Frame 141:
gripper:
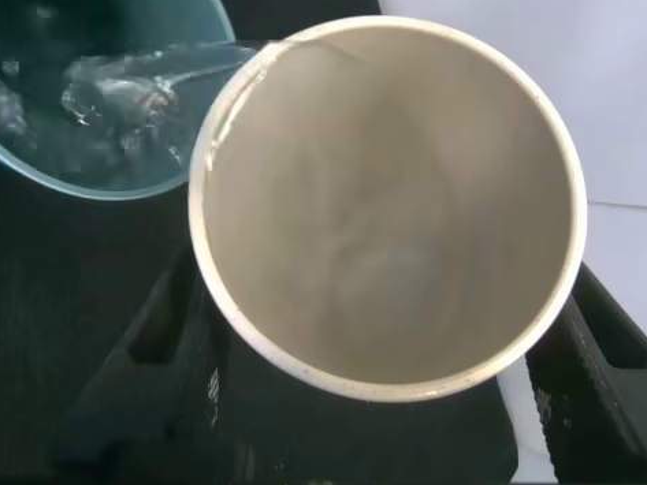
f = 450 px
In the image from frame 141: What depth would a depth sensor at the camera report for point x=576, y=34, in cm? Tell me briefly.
The depth of point x=576, y=34 is 26.5cm.
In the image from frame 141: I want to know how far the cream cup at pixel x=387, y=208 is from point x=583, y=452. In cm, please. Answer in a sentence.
Going straight from the cream cup at pixel x=387, y=208 to point x=583, y=452 covers 7.3cm.
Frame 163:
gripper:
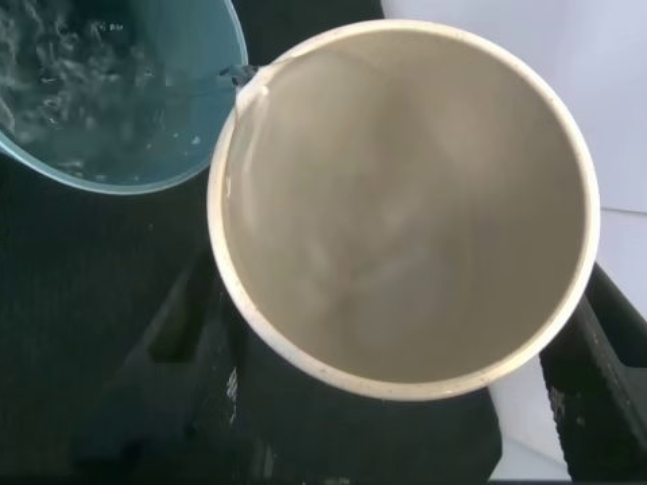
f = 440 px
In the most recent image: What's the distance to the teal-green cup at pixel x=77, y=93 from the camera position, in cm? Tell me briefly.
The teal-green cup at pixel x=77, y=93 sits 19.0cm from the camera.
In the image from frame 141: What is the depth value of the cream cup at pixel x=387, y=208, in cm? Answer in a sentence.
The camera is separated from the cream cup at pixel x=387, y=208 by 12.5cm.
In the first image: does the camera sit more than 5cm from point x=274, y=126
Yes.
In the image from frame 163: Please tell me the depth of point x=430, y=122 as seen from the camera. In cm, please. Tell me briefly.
The camera depth at point x=430, y=122 is 10.7cm.
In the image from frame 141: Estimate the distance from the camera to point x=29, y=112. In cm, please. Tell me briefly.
By my estimate, point x=29, y=112 is 17.6cm from the camera.
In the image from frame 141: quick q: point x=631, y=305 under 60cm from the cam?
Yes.
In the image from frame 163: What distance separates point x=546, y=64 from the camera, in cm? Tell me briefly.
The depth of point x=546, y=64 is 28.2cm.
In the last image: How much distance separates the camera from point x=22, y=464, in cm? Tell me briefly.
The distance between the lens and point x=22, y=464 is 20.9cm.
